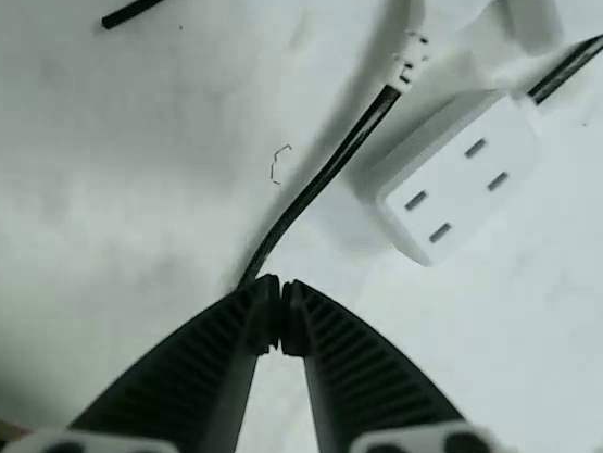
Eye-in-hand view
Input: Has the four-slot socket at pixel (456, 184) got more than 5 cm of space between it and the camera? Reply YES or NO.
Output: YES
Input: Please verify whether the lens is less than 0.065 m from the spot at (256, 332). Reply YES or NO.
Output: NO
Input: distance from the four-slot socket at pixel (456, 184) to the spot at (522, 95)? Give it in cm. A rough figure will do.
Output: A straight line from the four-slot socket at pixel (456, 184) to the spot at (522, 95) would be 4 cm long.
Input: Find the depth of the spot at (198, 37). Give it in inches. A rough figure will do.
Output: From the viewpoint of this photo, the spot at (198, 37) is 5 in away.
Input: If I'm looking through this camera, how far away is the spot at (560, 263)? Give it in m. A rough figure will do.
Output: The spot at (560, 263) is at a depth of 0.17 m.
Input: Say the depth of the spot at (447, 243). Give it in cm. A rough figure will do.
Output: Along the camera's viewing axis, the spot at (447, 243) is 13 cm out.
